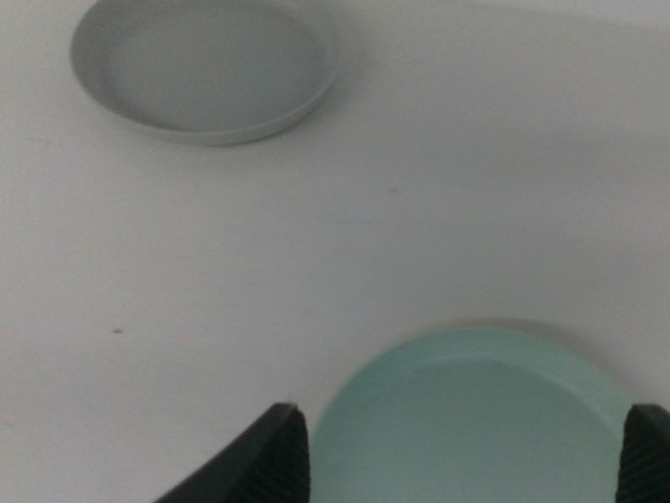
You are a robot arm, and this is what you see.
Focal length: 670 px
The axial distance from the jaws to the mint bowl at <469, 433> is 20.6 centimeters.
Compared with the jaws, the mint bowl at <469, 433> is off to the right.
